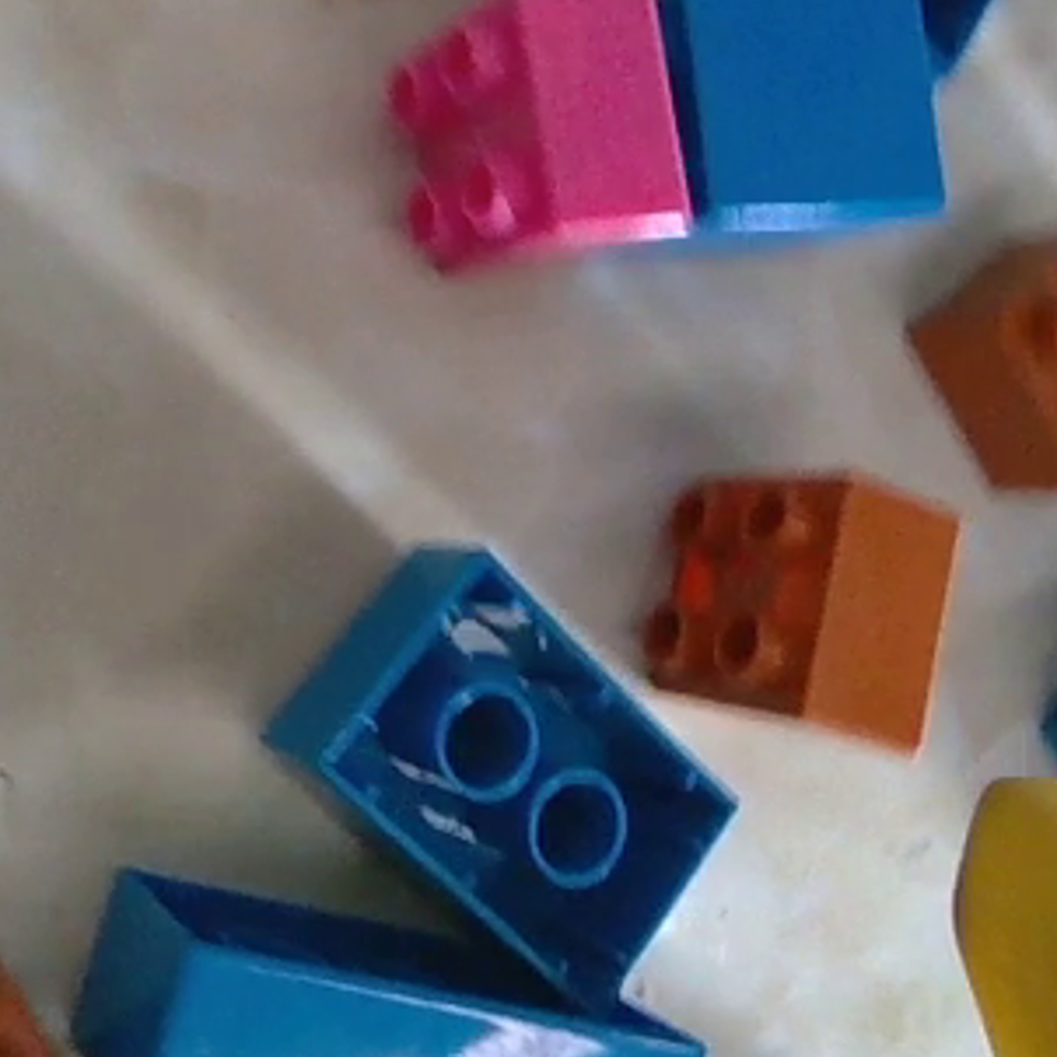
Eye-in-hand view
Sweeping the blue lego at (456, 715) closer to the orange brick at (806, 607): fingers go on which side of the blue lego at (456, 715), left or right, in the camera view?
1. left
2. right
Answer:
1
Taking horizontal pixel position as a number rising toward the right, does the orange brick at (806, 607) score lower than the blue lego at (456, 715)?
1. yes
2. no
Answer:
2
